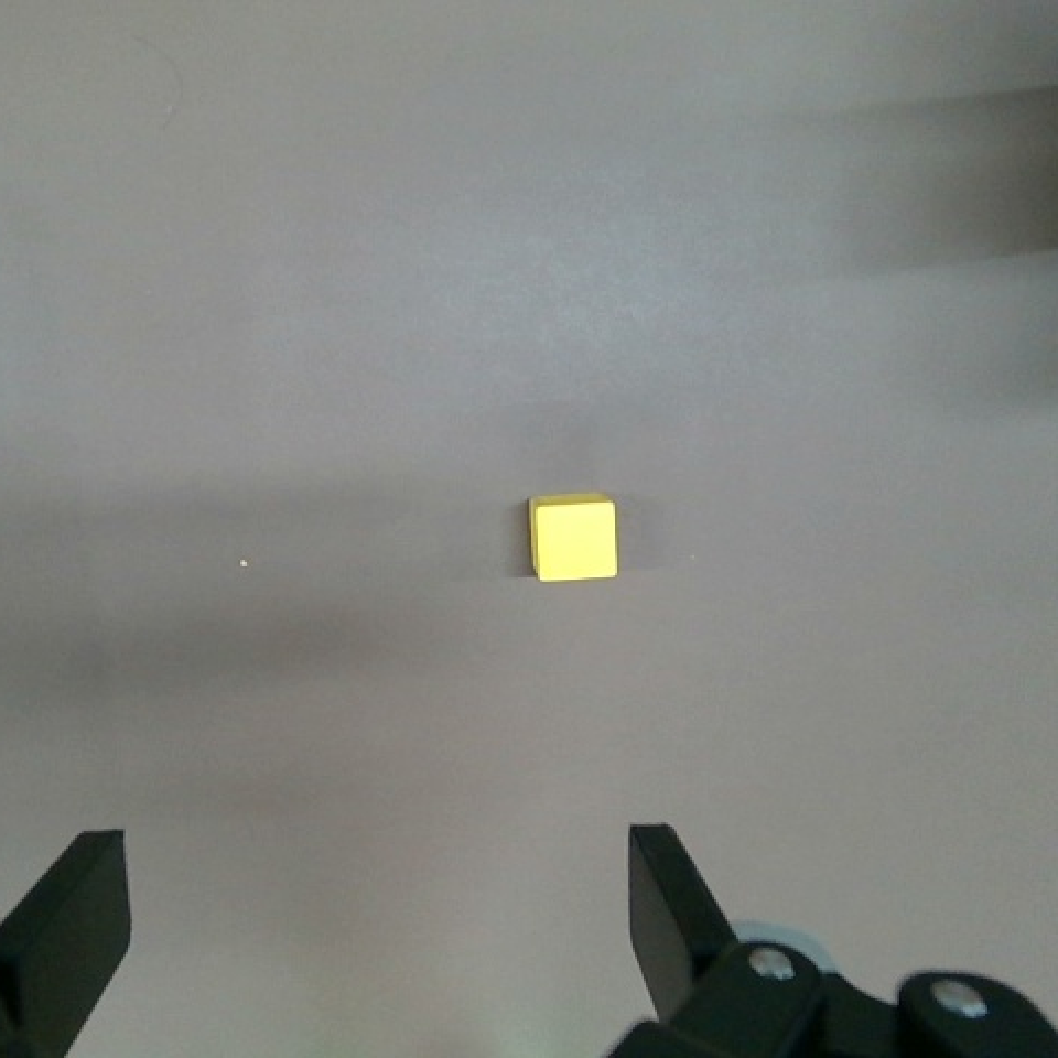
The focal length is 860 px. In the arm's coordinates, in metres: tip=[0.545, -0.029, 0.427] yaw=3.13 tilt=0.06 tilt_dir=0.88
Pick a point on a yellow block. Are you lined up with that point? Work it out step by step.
Yellow block: pixel (574, 527)
Spot straight below the gripper: (438, 516)
Error right in the image ≈ 0.088 m
Error up in the image ≈ -0.001 m
Image right, in the arm's axes = (cos(yaw), sin(yaw)) = (cos(3.13), sin(3.13)) = (-1.000, 0.012)
Image up, in the arm's axes = (-sin(yaw), cos(yaw)) = (-0.012, -1.000)
Move = error right × image right + error up × image up = 0.088 × (-1.000, 0.012) + (-0.001) × (-0.012, -1.000) = (-0.088, 0.002) m
New position = tip + move = (0.545, -0.029) + (-0.088, 0.002) = (0.457, -0.027) m
Length of the move = √((-0.088)² + 0.002²) = 0.088 m
Lined up (within 0.02 m)? 0.088 ≥ 0.02, so no
